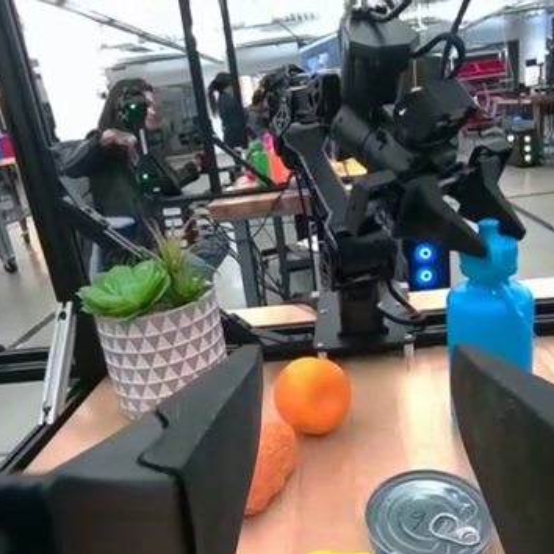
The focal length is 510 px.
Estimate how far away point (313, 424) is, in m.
0.474
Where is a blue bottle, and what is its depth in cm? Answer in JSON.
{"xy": [490, 304], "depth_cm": 41.2}
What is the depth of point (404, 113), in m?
0.454
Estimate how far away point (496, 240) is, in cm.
41.0
